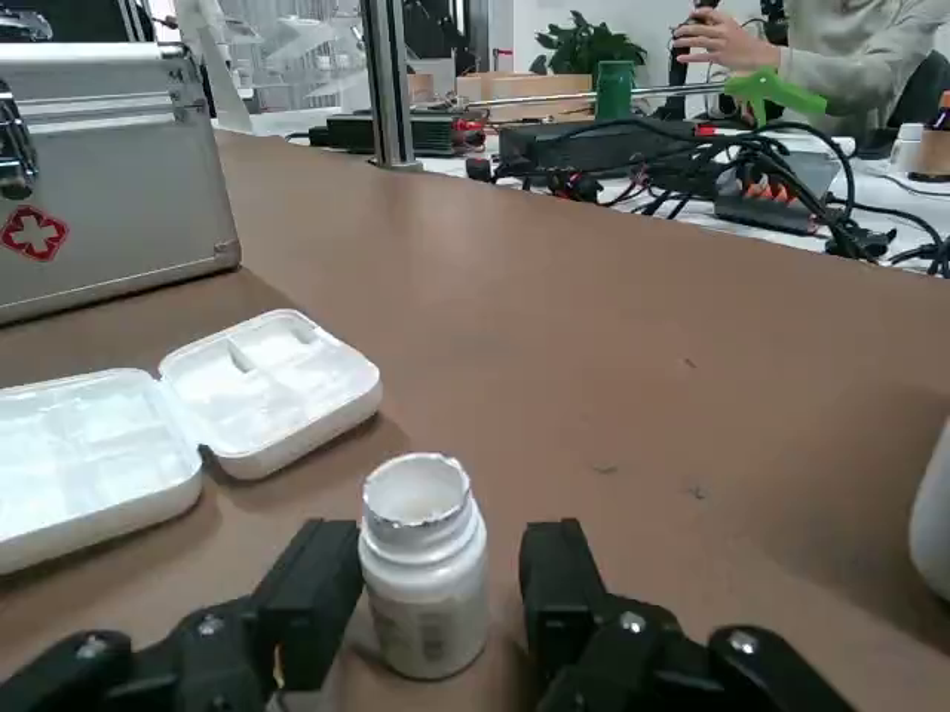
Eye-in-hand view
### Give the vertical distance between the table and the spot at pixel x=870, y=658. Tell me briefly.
The spot at pixel x=870, y=658 is 0.000 m above the table.

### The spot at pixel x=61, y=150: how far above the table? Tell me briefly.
Relative to the table, the height of the spot at pixel x=61, y=150 is 0.101 m.

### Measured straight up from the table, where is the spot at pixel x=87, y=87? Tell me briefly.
Measured up from the table, the spot at pixel x=87, y=87 is at 0.134 m.

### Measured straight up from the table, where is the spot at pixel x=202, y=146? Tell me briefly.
Relative to the table, the height of the spot at pixel x=202, y=146 is 0.093 m.

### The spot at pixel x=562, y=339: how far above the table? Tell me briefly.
Measured up from the table, the spot at pixel x=562, y=339 is at 0.000 m.

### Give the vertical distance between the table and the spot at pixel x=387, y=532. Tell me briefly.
The spot at pixel x=387, y=532 is 0.052 m above the table.

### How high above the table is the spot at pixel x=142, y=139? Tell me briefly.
Relative to the table, the height of the spot at pixel x=142, y=139 is 0.102 m.

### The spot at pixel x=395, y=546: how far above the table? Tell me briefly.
Relative to the table, the height of the spot at pixel x=395, y=546 is 0.049 m.

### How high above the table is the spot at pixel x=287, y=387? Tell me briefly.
Measured up from the table, the spot at pixel x=287, y=387 is at 0.018 m.

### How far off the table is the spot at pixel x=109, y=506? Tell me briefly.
Relative to the table, the height of the spot at pixel x=109, y=506 is 0.019 m.

